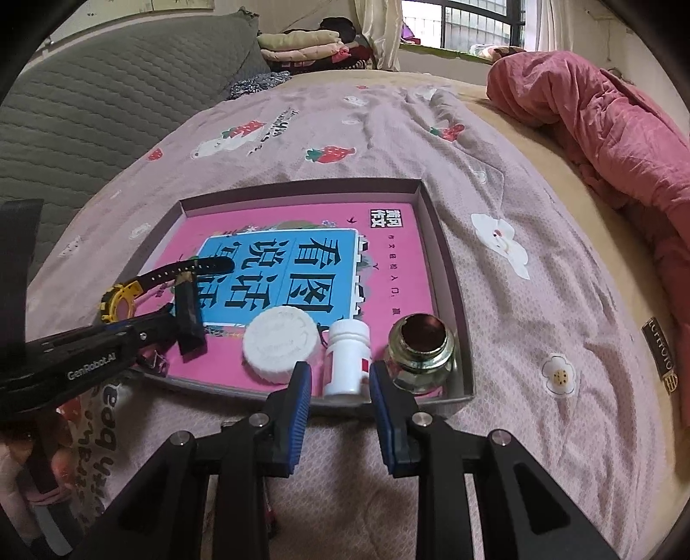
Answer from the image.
Query: How much distance lies between pixel [355, 181] and the round white screw cap at [280, 345], point to point (centimetres)?
Result: Just about 19.2 cm.
Query: Point to the small white plastic pill bottle.
Result: [347, 358]
